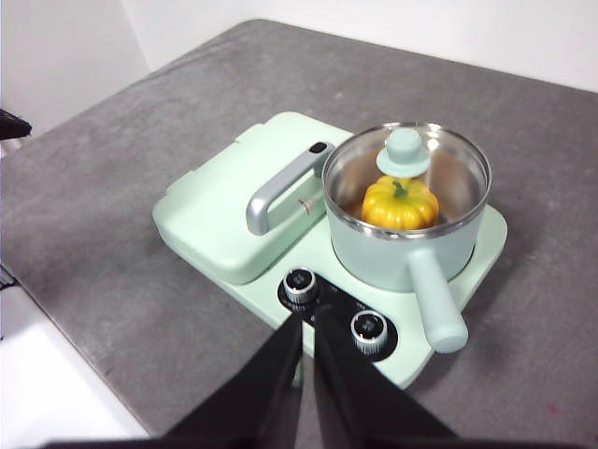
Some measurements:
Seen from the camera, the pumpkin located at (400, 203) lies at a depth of 0.43 m.
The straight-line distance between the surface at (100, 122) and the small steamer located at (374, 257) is 0.67 m.
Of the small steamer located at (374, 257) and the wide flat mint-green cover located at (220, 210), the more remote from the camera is the wide flat mint-green cover.
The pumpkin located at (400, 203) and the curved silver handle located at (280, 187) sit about 0.13 m from each other.
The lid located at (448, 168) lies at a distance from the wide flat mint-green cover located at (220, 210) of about 0.25 m.
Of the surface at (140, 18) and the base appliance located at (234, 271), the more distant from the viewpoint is the surface at (140, 18).
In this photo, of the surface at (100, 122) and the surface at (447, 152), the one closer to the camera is the surface at (447, 152).
